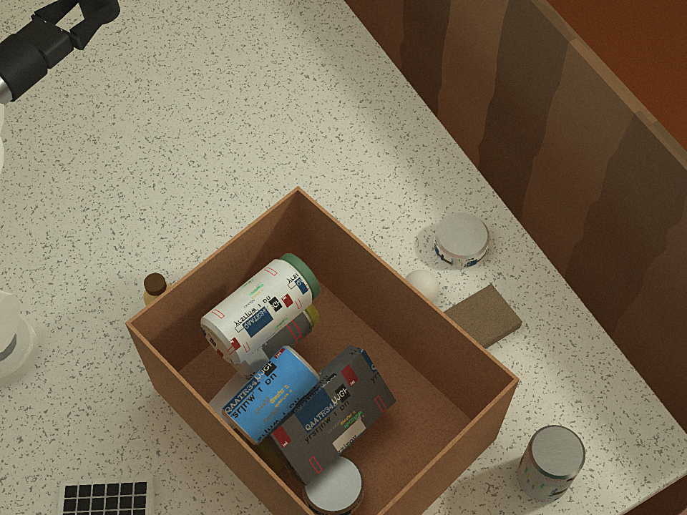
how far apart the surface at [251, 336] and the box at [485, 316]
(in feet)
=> 1.3 ft.
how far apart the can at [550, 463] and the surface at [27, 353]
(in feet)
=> 2.5 ft.
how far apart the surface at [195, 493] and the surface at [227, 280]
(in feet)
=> 1.0 ft.
